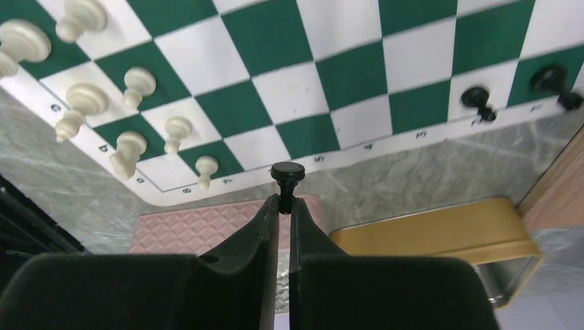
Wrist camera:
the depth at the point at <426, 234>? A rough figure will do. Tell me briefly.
Measured from the camera, the point at <426, 234> is 275mm away.
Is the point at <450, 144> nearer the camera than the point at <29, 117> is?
No
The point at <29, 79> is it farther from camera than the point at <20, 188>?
No
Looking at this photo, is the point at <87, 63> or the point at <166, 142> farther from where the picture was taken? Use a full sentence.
Of the point at <87, 63> and the point at <166, 142>, the one with the larger depth is the point at <166, 142>.
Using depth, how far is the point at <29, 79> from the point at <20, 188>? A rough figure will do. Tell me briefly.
The point at <29, 79> and the point at <20, 188> are 122mm apart.
